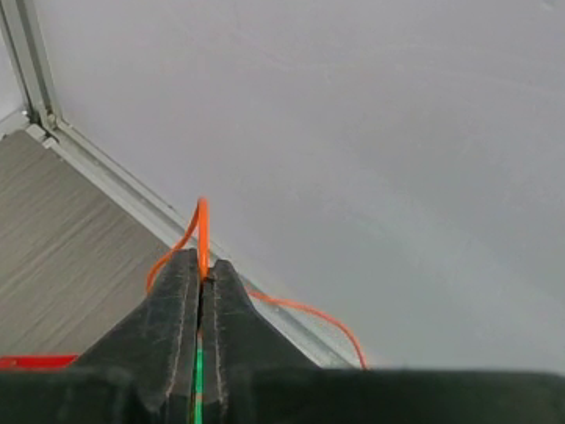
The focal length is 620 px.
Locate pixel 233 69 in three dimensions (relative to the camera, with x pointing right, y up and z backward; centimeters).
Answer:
(-3.6, 10.5, -44.8)

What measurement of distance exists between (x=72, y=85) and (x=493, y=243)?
46.1cm

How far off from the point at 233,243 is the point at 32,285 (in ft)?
0.673

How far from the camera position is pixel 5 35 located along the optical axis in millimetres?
614

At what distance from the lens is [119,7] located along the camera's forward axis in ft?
1.609

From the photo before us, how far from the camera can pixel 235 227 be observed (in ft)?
1.991

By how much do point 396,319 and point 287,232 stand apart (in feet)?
0.386

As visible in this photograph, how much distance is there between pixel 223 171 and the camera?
0.553m

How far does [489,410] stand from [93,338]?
0.567m

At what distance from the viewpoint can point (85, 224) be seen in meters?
0.622

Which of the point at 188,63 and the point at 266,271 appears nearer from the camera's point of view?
the point at 188,63

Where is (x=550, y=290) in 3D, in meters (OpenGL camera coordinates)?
(0.161, -0.047, -0.392)

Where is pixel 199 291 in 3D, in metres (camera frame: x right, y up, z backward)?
(-0.016, -0.016, -0.119)

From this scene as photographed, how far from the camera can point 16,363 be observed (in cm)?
50.2

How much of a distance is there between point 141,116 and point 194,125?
82 millimetres

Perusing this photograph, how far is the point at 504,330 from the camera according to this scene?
1.459 feet

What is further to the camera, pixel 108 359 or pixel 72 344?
pixel 72 344

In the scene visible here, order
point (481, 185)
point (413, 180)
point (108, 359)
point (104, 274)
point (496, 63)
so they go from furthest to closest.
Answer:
point (104, 274) > point (413, 180) > point (481, 185) > point (496, 63) > point (108, 359)

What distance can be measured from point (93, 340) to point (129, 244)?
0.348ft

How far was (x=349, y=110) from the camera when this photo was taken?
39.9 centimetres

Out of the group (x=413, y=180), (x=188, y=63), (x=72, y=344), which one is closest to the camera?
(x=413, y=180)

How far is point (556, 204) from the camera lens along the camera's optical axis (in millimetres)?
346

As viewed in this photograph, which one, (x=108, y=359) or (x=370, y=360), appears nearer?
(x=108, y=359)
